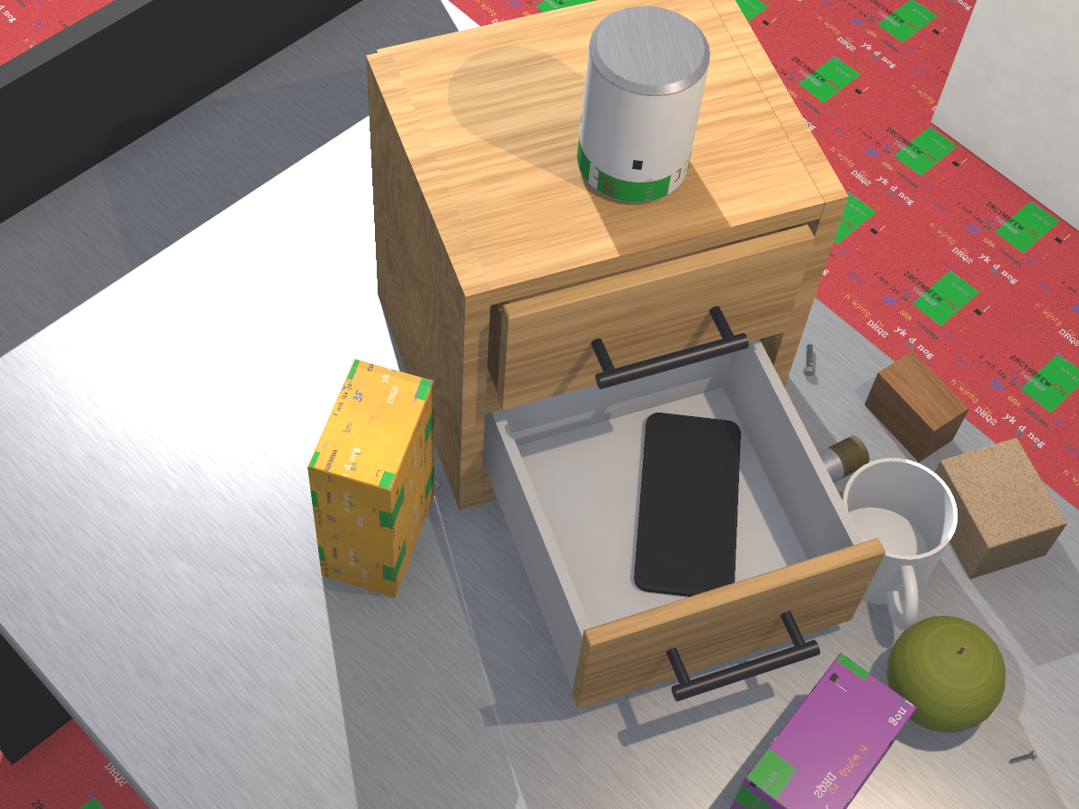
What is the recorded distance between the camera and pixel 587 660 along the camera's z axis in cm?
109.4

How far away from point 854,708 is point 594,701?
0.181 m

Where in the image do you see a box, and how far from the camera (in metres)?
(373, 476), 1.092 metres

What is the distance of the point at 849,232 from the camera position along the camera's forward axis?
2596mm

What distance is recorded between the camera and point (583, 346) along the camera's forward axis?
3.632ft

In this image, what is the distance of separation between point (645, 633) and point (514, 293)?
0.241m

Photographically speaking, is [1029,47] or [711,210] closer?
[711,210]

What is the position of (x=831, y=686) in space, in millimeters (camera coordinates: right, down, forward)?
(199, 193, 1127)

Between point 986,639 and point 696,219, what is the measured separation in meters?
0.366

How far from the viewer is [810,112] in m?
2.725

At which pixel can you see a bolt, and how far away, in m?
(809, 361), 1.352 m

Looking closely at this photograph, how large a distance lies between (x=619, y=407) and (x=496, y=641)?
20.8cm

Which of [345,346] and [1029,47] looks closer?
[345,346]

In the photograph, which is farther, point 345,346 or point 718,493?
point 345,346

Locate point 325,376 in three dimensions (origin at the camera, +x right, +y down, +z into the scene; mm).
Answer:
(-172, -23, 1327)

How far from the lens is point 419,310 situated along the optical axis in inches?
47.28

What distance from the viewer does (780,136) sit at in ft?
3.659

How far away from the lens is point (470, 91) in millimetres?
1121

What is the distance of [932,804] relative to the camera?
3.822 ft
